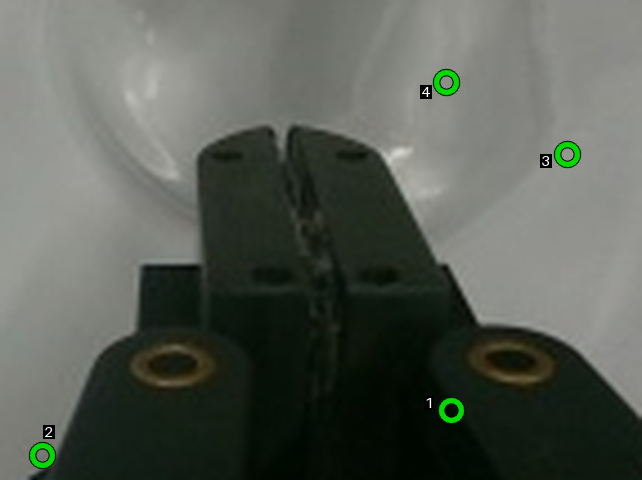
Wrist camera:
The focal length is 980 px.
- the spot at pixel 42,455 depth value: 13 cm
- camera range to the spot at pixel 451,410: 7 cm
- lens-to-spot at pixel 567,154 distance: 16 cm
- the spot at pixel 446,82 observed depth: 16 cm
